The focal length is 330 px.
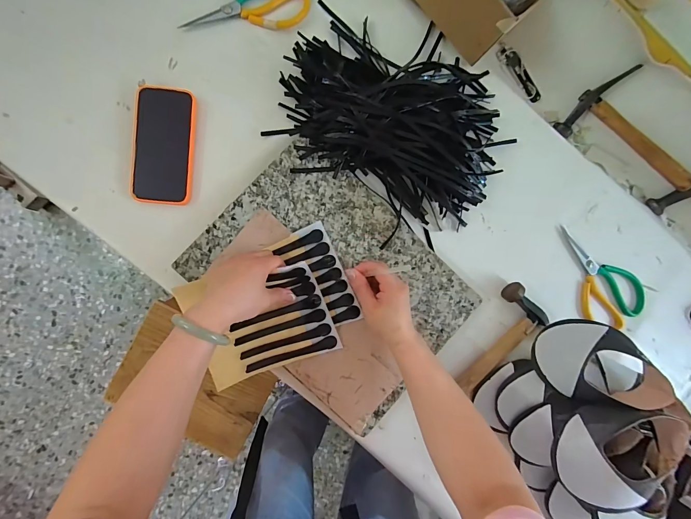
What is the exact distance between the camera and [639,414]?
41.7cm

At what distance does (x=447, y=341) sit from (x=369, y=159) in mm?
310

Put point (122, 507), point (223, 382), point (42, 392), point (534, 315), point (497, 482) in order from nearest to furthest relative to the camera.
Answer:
1. point (122, 507)
2. point (497, 482)
3. point (223, 382)
4. point (534, 315)
5. point (42, 392)

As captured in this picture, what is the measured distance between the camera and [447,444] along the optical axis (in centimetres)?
39.3

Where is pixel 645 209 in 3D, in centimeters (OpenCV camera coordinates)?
(52.6, -8.8, 57.5)

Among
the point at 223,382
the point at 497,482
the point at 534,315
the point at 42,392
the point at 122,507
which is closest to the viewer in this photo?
the point at 122,507

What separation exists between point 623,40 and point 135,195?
0.77m

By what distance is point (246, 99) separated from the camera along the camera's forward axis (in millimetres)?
496

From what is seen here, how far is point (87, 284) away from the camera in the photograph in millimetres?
1137

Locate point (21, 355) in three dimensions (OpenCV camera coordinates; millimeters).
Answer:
(-1101, 327, 1112)

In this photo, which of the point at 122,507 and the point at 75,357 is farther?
the point at 75,357

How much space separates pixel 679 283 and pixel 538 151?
0.34 m

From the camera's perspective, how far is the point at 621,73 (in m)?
0.53

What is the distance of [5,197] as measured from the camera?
1114 mm

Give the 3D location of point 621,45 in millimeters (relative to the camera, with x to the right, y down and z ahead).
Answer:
(423, -328, 502)

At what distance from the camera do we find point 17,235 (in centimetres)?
112.6

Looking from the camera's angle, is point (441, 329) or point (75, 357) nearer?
point (441, 329)

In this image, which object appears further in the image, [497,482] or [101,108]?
[101,108]

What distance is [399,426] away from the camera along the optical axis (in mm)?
524

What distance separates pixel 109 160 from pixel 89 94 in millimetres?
107

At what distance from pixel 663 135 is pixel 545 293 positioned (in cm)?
32.9

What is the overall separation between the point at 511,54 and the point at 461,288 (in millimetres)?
435

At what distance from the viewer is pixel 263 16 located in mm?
496
